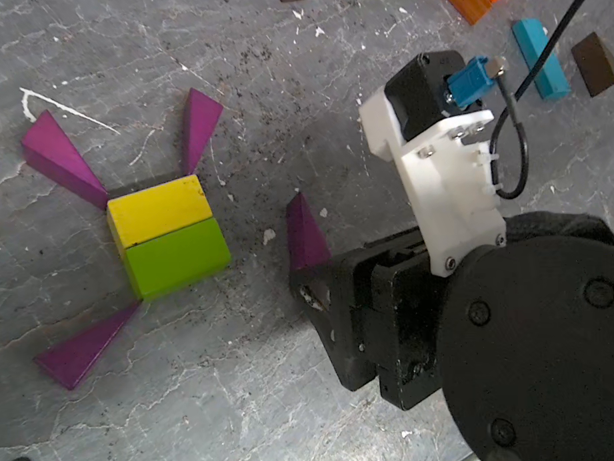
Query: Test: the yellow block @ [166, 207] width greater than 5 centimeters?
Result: nope
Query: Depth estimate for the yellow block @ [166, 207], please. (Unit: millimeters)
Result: 279 millimeters
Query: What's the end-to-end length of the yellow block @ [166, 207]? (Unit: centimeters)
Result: 6.0 centimeters
